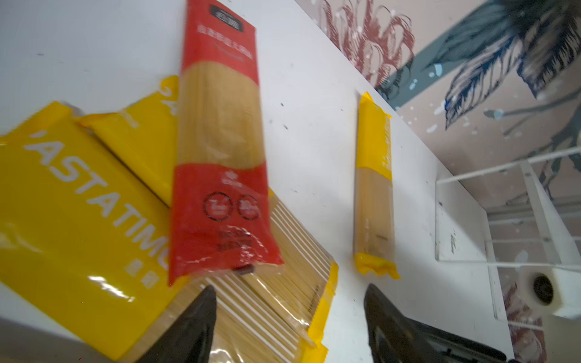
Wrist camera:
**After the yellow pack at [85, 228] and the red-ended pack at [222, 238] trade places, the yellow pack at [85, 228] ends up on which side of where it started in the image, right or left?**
right

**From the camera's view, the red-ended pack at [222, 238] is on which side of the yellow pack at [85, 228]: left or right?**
right

